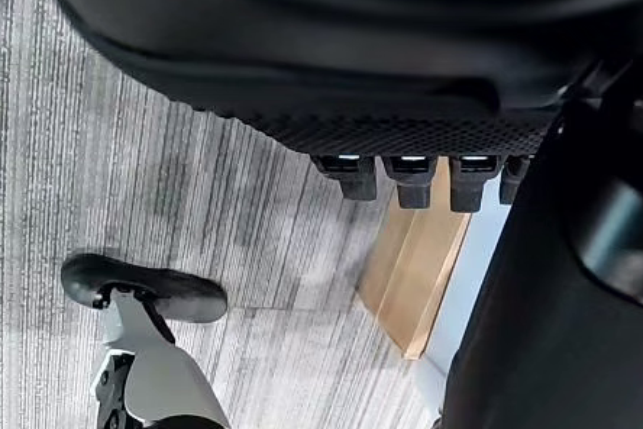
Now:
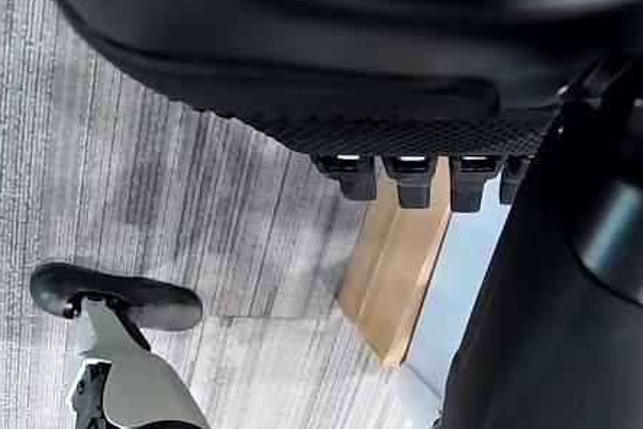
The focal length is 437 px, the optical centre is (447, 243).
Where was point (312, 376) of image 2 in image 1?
[332, 367]
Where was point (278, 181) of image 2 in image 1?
[303, 173]
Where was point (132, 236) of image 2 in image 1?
[160, 228]
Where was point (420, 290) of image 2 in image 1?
[441, 284]
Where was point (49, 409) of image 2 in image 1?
[78, 397]
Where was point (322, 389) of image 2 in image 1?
[342, 381]
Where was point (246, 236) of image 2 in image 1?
[271, 228]
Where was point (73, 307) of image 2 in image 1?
[102, 298]
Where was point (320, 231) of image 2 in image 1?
[343, 223]
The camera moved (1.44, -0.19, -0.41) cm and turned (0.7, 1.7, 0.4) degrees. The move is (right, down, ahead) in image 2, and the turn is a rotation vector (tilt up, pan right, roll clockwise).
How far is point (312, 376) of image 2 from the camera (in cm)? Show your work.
In image 1: (332, 367)
Lens distortion: small
Without the rotation = (332, 367) rotated by (-0.7, -1.7, -0.4) degrees = (318, 375)
Parallax in x = 318 - 312 = 6 px, too small to triangulate
Depth by eye ~ 76.6 cm
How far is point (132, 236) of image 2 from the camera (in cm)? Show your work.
In image 1: (160, 228)
Lens distortion: small
Without the rotation = (160, 228) rotated by (-0.7, -1.7, -0.4) degrees = (141, 235)
Parallax in x = 141 - 132 = 9 px, too small to triangulate
Depth by eye ~ 53.9 cm
